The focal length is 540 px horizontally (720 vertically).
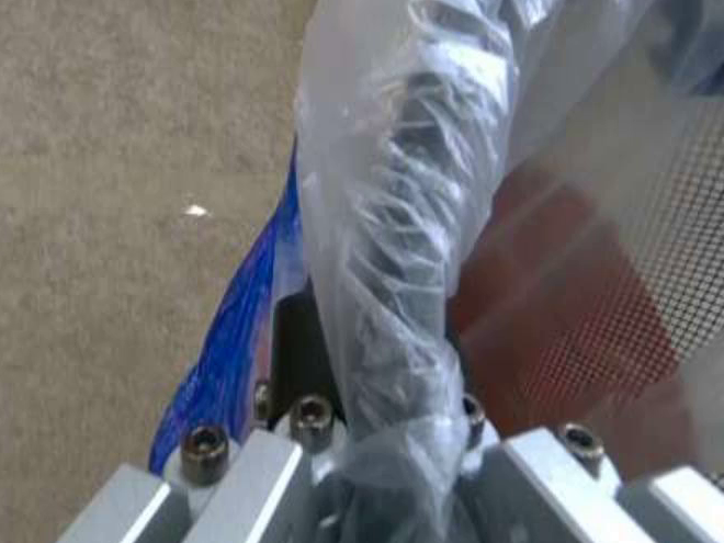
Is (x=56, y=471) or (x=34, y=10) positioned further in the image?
(x=34, y=10)

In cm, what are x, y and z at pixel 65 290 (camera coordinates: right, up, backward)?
(-23.0, -1.1, -39.2)

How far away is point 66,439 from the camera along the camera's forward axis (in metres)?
0.352

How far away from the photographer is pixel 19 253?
1.266 ft

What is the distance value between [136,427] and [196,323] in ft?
0.269

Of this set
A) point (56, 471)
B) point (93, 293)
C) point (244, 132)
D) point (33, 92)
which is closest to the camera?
point (56, 471)

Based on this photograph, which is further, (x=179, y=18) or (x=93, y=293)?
(x=179, y=18)

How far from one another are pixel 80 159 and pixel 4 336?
0.138 metres

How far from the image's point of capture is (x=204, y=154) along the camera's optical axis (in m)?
0.504

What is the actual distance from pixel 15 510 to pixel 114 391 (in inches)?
3.41

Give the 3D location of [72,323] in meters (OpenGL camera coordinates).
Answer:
(-0.219, -0.029, -0.385)

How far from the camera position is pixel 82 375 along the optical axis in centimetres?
37.3

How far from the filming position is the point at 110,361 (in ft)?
1.267

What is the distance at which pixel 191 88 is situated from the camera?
53.2cm

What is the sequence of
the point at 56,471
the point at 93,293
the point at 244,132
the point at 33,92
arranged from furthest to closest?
the point at 244,132 → the point at 33,92 → the point at 93,293 → the point at 56,471

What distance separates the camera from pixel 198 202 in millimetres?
478

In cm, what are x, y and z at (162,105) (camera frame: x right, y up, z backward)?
(-19.4, 12.1, -50.6)

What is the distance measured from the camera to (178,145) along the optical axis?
496 millimetres

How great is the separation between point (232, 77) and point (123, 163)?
15.2cm

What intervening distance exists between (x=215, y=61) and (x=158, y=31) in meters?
0.063

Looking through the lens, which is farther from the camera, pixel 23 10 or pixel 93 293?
pixel 23 10

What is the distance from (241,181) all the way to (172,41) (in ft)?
0.489

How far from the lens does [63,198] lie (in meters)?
0.420
